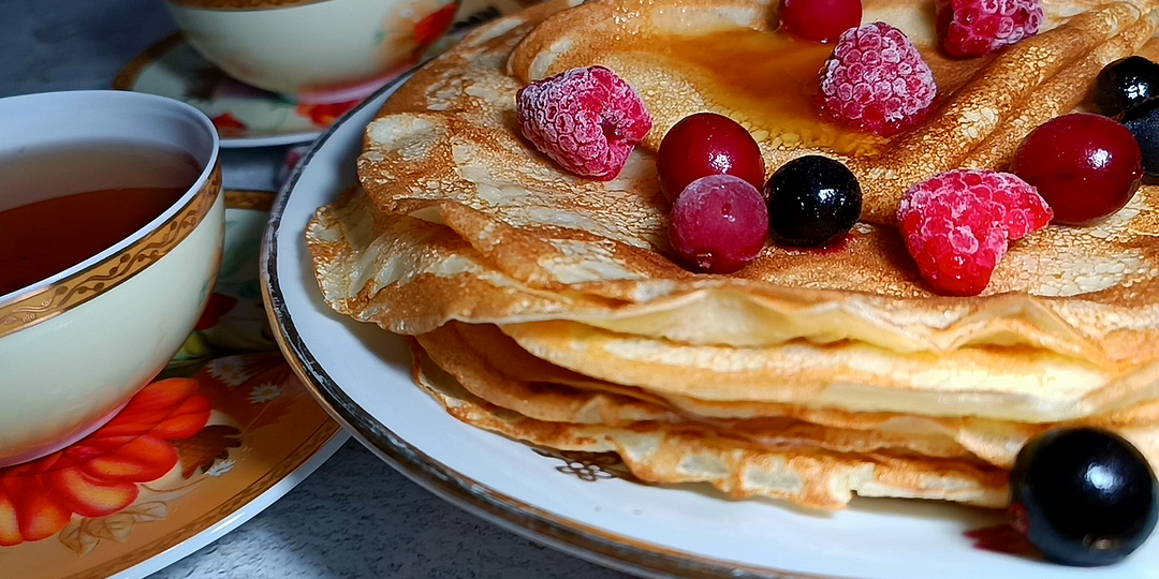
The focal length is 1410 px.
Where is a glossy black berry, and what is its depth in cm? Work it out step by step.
Position in the image: (811, 202)
Opposite edges: (768, 222), (856, 179)
Apparent size = sqrt((856 - 768)^2 + (222 - 179)^2) = 98 px
Real size: about 1.3 cm
Distance from the camera = focal length * real size / apparent size = 1410 * 1.3 / 98 = 18.7 cm
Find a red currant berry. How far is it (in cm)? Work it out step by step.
Position in the image: (1081, 165)
Opposite edges: (1014, 156), (1142, 176)
Apparent size = sqrt((1142 - 1014)^2 + (176 - 156)^2) = 130 px
Real size: about 1.7 cm
Distance from the camera = focal length * real size / apparent size = 1410 * 1.7 / 130 = 18.4 cm
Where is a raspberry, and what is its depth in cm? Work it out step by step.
Position in the image: (967, 225)
Opposite edges: (910, 254), (1038, 192)
Apparent size = sqrt((1038 - 910)^2 + (254 - 192)^2) = 142 px
Real size: about 1.8 cm
Distance from the camera = focal length * real size / apparent size = 1410 * 1.8 / 142 = 17.9 cm
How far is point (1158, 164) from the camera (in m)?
0.20
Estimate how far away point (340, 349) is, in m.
0.19
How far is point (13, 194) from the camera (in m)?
0.22
